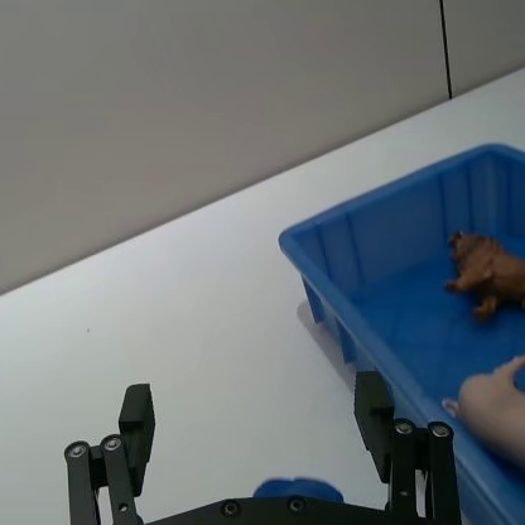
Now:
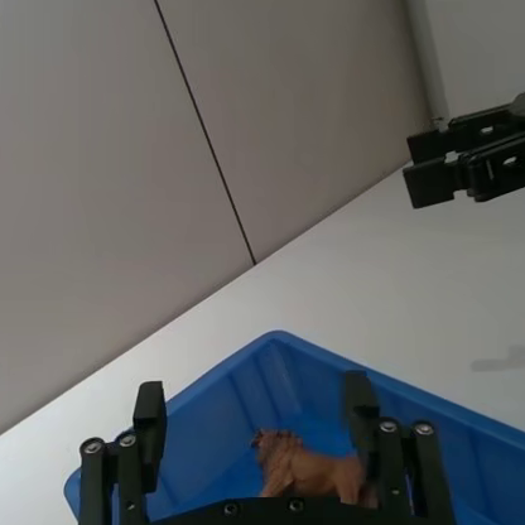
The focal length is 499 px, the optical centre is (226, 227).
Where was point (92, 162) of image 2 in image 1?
out of view
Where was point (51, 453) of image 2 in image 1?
[240, 230]
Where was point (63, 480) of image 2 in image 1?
[253, 250]
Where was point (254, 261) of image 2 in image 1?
[451, 95]
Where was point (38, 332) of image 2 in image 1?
[234, 127]
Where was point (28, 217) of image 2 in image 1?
[241, 11]
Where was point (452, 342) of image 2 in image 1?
out of view
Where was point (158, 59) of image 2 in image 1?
out of view
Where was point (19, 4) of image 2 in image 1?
out of view
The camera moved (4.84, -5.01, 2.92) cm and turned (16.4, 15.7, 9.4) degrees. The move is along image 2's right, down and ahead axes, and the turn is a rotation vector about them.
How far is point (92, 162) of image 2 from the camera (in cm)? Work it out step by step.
Same point in image 1: out of view, so can't triangulate
Estimated depth ≈ 54.3 cm
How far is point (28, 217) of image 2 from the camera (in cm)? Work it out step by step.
Same point in image 1: (241, 11)
Lens distortion: small
Without the rotation = (241, 11) rotated by (-16.4, -15.7, -9.4) degrees = (83, 173)
Disparity in x = 83 − 28 = 55 px
Pixels from centre = 83 − 226 = -143 px
Depth = (focal length × move right − pixels from centre × move ahead) / disparity = (499 × 4.84 − (-143) × 2.92) / 55 = (2415.16 − (-417.56)) / 55 = 2832.72 / 55 = 51.5 cm
